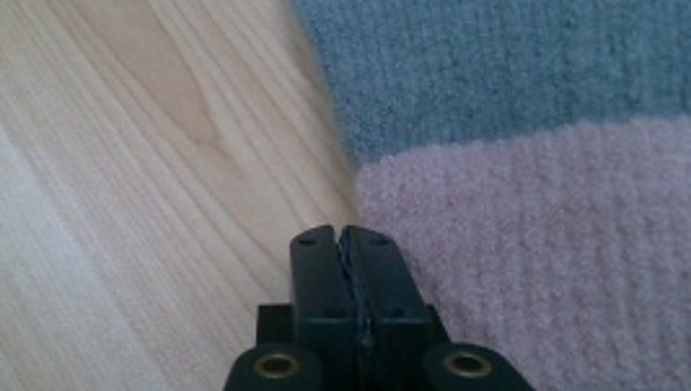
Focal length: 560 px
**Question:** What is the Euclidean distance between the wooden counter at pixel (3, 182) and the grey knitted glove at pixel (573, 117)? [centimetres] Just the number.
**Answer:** 13.0

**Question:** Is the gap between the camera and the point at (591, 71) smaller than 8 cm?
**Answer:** no

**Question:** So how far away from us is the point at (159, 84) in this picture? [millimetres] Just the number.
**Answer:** 134

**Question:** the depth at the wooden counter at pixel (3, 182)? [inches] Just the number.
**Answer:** 5.1

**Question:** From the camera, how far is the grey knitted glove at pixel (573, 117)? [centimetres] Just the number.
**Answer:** 12.3

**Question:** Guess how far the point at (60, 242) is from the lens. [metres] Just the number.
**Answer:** 0.124

